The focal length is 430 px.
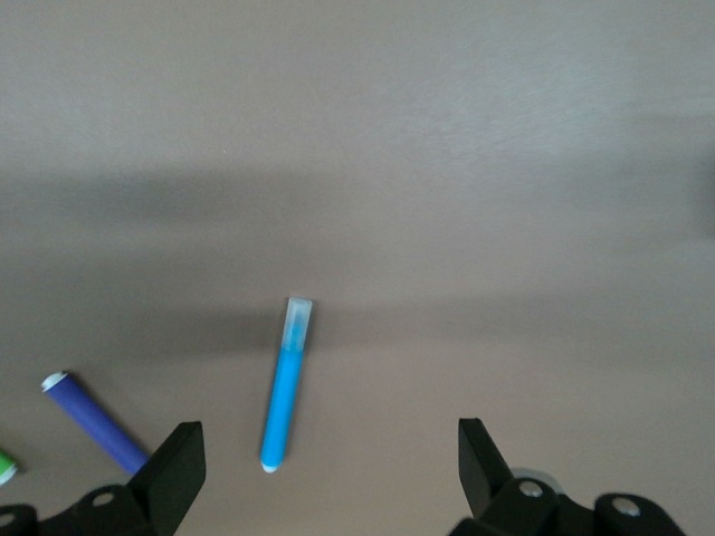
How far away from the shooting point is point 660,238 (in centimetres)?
29.6

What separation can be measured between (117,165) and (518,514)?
0.28m

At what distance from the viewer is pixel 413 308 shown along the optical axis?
0.987 ft

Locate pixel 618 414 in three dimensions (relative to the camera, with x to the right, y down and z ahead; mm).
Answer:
(200, 112, 331)

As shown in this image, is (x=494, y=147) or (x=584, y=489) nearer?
(x=494, y=147)

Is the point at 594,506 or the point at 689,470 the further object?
the point at 689,470

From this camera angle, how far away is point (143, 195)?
27.2 cm

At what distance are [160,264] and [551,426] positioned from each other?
0.31m

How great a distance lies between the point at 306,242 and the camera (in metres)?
0.28

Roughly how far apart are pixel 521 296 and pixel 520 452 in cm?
13.0

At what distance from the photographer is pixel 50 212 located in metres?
0.27

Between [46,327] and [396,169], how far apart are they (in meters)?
0.26

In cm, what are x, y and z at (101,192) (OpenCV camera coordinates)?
(-16.3, -4.9, 27.0)

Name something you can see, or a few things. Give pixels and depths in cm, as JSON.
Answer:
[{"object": "marker", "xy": [286, 385], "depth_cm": 30.1}]

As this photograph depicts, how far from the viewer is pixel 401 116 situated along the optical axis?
0.27 m

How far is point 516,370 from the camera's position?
0.32 meters

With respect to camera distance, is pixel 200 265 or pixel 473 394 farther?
pixel 473 394

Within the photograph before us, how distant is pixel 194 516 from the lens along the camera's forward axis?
33.8cm
